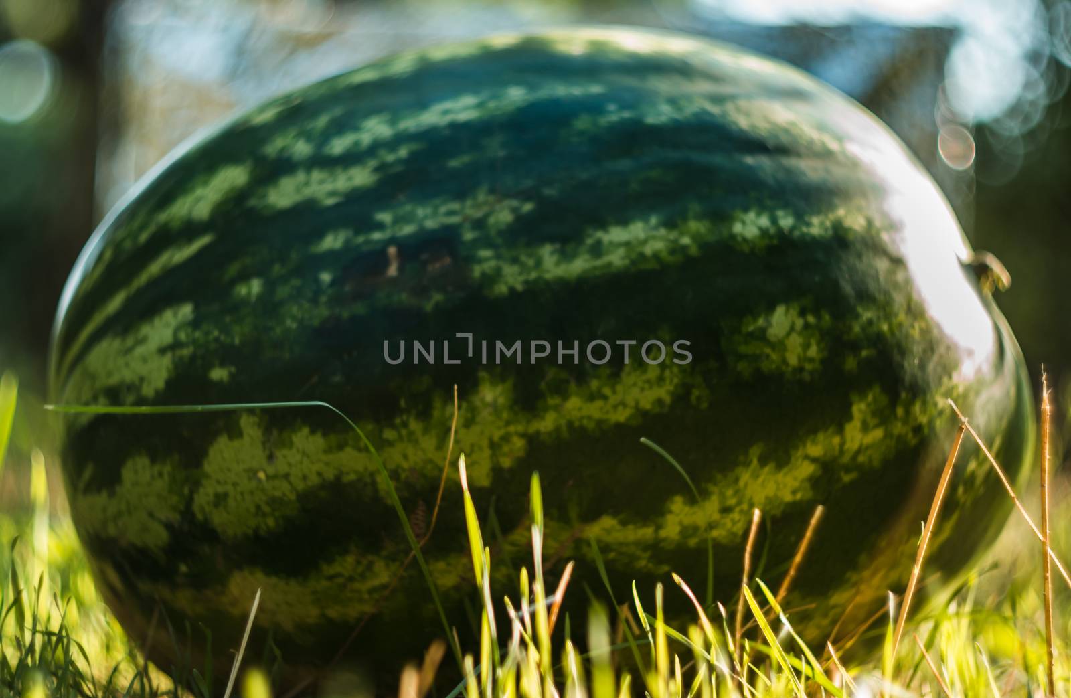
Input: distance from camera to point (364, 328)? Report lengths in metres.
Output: 0.456
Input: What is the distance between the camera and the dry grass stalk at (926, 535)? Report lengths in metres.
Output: 0.426
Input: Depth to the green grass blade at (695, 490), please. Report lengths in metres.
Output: 0.454
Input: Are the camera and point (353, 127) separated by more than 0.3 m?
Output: yes
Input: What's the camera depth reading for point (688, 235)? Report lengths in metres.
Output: 0.467
